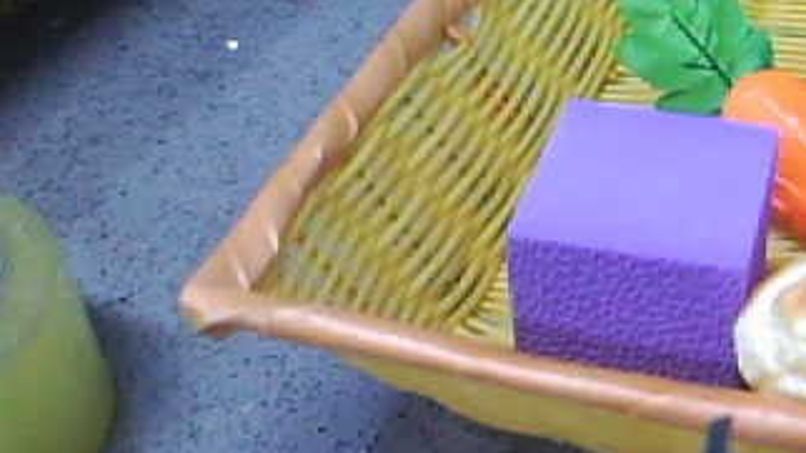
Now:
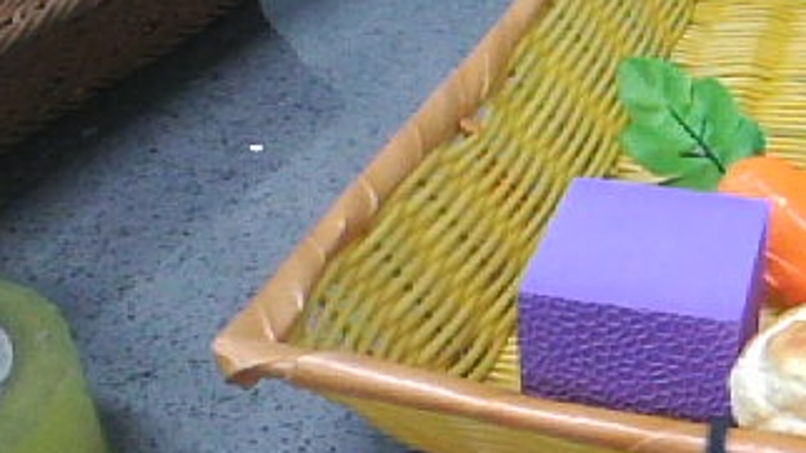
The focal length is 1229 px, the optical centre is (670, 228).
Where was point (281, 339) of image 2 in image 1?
[255, 285]
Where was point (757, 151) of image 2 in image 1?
[765, 63]
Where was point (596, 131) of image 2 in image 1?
[594, 31]
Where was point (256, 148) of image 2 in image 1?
[232, 45]
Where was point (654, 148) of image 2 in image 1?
[655, 60]
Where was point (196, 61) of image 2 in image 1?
out of view
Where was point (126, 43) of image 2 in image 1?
out of view
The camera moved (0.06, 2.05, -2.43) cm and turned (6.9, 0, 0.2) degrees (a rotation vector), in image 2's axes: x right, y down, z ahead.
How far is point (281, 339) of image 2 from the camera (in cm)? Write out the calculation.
In image 1: (255, 285)
Lens distortion: small
Without the rotation = (255, 285) rotated by (-6.9, 0, -0.2) degrees = (250, 436)
Shift in y = 436 - 339 = 97 px
Pixels from centre = 436 - 228 = 208 px
Depth = (focal length · move down - pixels from centre · move ahead) / shift = (1229 · 2.05 - 208 · (-2.43)) / 97 = (2519.45 - (-505.44)) / 97 = 3024.89 / 97 = 31.2 cm
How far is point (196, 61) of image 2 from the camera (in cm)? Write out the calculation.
In image 1: out of view, so can't triangulate
Depth by eye ≈ 59.0 cm
